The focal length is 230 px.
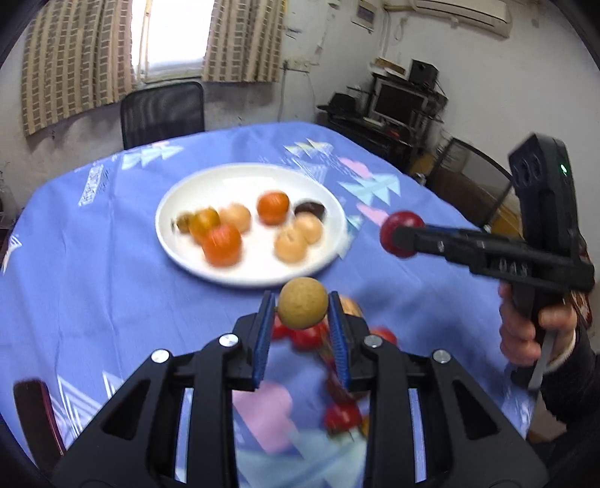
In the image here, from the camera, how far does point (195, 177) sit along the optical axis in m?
0.334

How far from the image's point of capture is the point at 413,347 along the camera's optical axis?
21.0cm

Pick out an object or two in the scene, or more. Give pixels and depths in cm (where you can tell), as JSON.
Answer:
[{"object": "tan round fruit", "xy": [302, 303], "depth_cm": 10.8}, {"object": "blue patterned tabletop", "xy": [93, 285]}]

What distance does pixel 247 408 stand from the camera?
0.150 meters

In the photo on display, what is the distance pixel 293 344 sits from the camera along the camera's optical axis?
204 mm

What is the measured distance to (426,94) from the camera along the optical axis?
3.864 ft

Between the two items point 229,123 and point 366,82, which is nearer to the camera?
point 229,123

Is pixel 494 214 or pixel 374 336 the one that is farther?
pixel 494 214

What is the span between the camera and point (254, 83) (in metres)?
1.196

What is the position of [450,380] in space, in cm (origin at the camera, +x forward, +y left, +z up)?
(5.1, -4.8, -4.5)

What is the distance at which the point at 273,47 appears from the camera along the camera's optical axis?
97.8 cm

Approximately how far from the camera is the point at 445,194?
116.7 centimetres

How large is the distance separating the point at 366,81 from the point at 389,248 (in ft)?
6.612

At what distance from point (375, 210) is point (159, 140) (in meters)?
1.014

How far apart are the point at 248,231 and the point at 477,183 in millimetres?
1685

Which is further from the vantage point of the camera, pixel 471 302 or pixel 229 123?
pixel 229 123

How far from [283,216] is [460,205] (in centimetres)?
129.4

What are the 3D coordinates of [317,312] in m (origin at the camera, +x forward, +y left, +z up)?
(0.110, -0.009, -0.037)
